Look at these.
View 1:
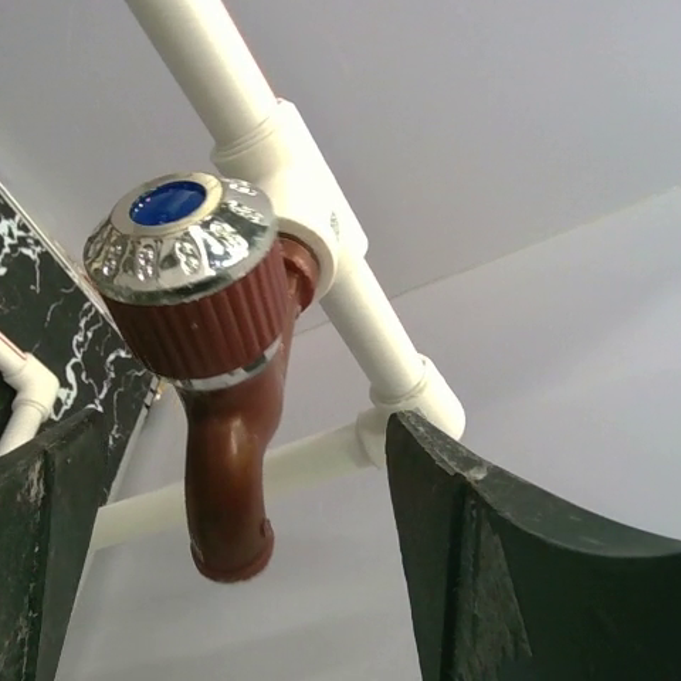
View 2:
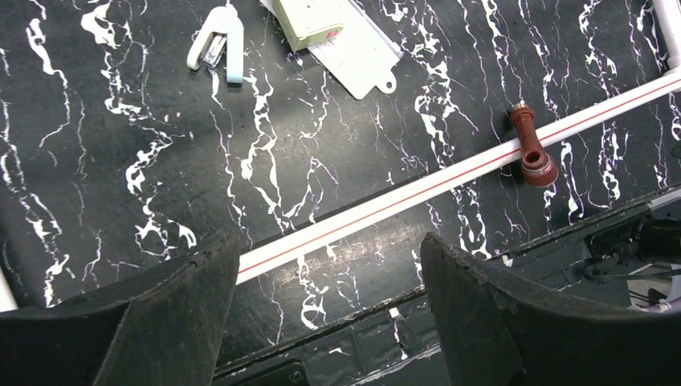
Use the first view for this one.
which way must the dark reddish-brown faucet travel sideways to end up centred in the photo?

right

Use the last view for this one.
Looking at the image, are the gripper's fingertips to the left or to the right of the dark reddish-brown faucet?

left

